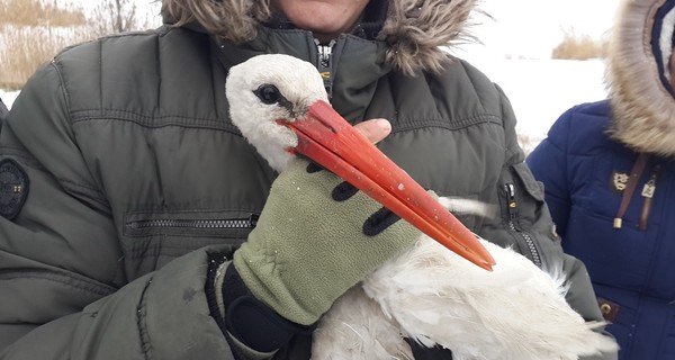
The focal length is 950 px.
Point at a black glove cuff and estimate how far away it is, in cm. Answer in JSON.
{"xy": [254, 317], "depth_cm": 72.5}
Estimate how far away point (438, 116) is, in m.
0.870
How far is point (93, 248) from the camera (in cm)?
76.7
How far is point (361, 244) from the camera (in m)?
0.735
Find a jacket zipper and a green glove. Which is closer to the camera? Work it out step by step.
Jacket zipper: at (194, 223), depth: about 80.1 cm
Green glove: at (315, 242), depth: about 72.7 cm
Compare the depths: 72.7 < 80.1
Closer to the camera: green glove
